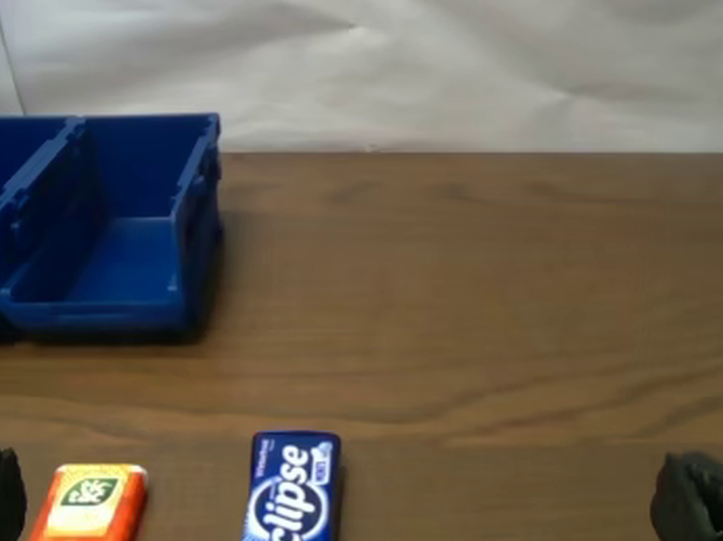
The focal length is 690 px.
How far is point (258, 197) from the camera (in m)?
0.544
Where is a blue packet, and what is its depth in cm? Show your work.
Pixel: (291, 519)
Edges: (246, 521), (338, 524)
Apparent size = √((338 − 246)² + (524 − 521)²) = 92 px
Actual size ≈ 3.5 cm
Depth = focal length × actual size ÷ apparent size = 690 × 3.5 ÷ 92 = 26.2 cm
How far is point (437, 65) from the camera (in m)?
0.580
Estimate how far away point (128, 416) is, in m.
0.339
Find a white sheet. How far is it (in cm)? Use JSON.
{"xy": [387, 5], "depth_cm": 55.3}
